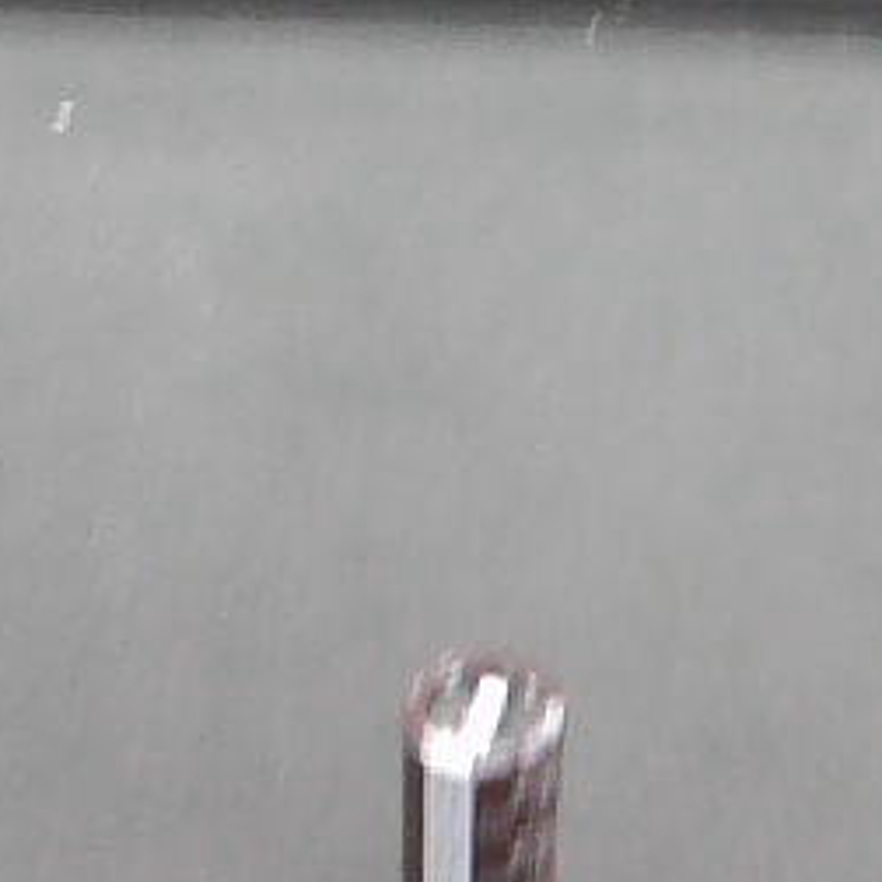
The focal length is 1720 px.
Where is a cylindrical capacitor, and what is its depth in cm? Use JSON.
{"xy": [481, 729], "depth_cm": 30.7}
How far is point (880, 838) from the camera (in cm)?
34.8
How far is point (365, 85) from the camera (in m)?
0.636
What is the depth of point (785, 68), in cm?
65.8
